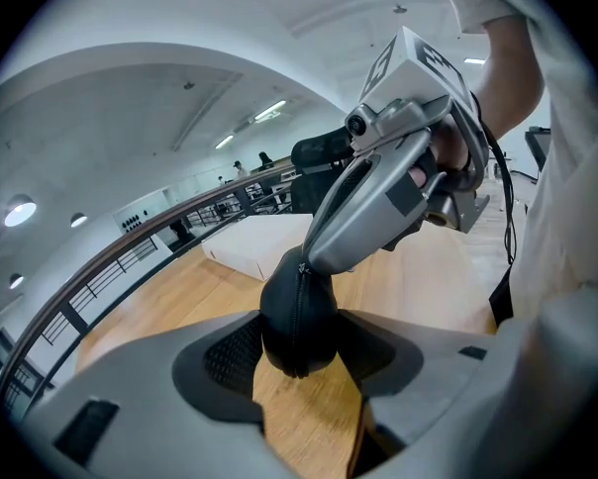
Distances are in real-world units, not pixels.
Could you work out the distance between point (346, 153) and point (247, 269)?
25 inches

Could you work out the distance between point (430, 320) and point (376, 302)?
3 inches

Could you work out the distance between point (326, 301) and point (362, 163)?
4 inches

